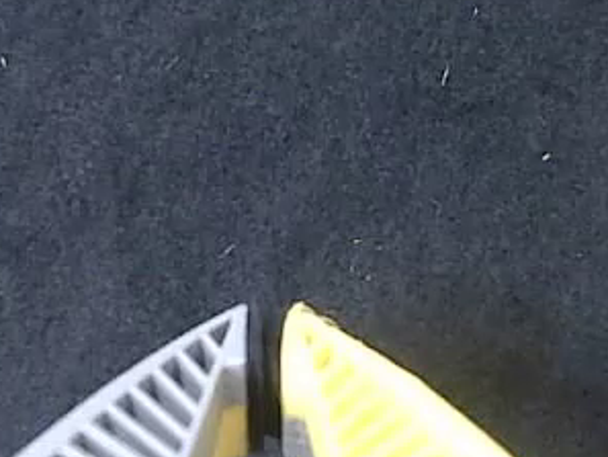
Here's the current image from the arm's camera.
what depth is the surface at (44, 294) at
No need to be exact. Reply in plain English.
The z-distance from the camera to the surface at (44, 294) is 17 centimeters.

Which is nearer in depth, the surface at (353, 427) or the surface at (422, 93)? Reply in plain English.
Checking the surface at (353, 427) against the surface at (422, 93), the one with less depth is the surface at (353, 427).

Looking at this photo, what's the depth of the surface at (19, 251)? No need to be exact. Reply in plain English.
From where the picture was taken, the surface at (19, 251) is about 17 centimeters away.

